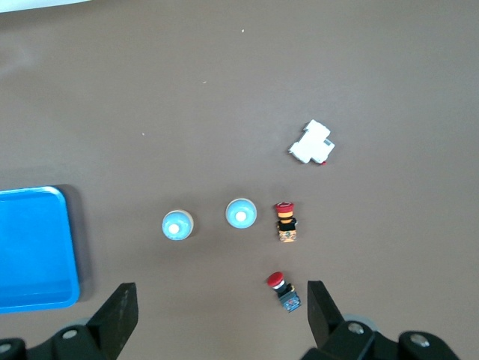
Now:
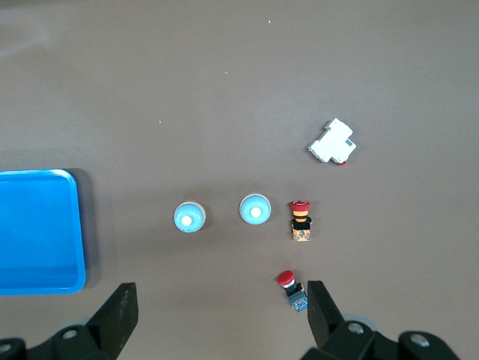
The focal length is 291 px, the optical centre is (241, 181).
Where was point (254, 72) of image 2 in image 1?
[231, 80]
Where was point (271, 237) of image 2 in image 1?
[258, 240]
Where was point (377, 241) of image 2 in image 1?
[363, 237]
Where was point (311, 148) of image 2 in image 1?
[291, 150]
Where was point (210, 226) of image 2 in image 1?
[198, 233]
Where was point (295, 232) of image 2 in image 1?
[281, 233]
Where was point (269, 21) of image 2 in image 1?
[243, 30]
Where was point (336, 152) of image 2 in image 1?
[315, 153]
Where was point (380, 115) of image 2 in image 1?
[356, 114]
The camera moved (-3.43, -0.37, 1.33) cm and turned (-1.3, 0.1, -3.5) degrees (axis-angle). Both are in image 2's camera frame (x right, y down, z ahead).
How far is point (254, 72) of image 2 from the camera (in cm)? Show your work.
Match in image 1: (231, 80)
Lens distortion: small
Without the rotation = (231, 80) rotated by (1.3, -0.1, 3.5) degrees = (237, 72)
Shift in x = 237 - 254 = -17 px
Pixels from centre = 237 - 241 = -4 px
Depth = (focal length * move right - pixels from centre * move ahead) / shift = (291 * (-3.43) - (-4) * 1.33) / (-17) = (-998.13 - (-5.32)) / (-17) = -992.81 / (-17) = 58.4 cm
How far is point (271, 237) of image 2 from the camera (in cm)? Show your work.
Match in image 1: (258, 240)
Lens distortion: small
Without the rotation = (258, 240) rotated by (1.3, -0.1, 3.5) degrees = (254, 234)
Shift in x = 254 - 271 = -17 px
Pixels from centre = 254 - 241 = 13 px
Depth = (focal length * move right - pixels from centre * move ahead) / shift = (291 * (-3.43) - 13 * 1.33) / (-17) = (-998.13 - 17.29) / (-17) = -1015.42 / (-17) = 59.7 cm
